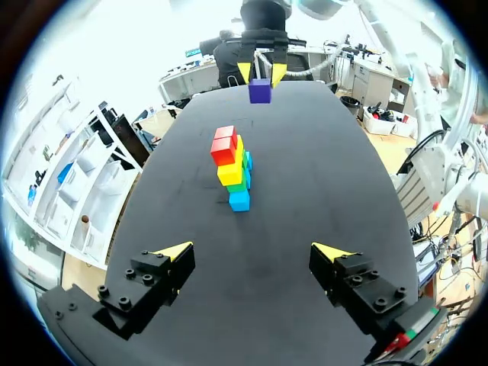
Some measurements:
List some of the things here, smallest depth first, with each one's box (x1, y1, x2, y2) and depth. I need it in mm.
- red cube: [210, 137, 236, 166], 218 mm
- yellow cube: [217, 135, 244, 186], 232 mm
- red cube: [214, 126, 237, 148], 243 mm
- green cube: [226, 169, 247, 193], 264 mm
- blue cube: [229, 190, 250, 212], 269 mm
- black office chair: [258, 53, 313, 81], 955 mm
- white storage bin: [363, 107, 395, 135], 1366 mm
- black trash can: [340, 96, 361, 117], 1524 mm

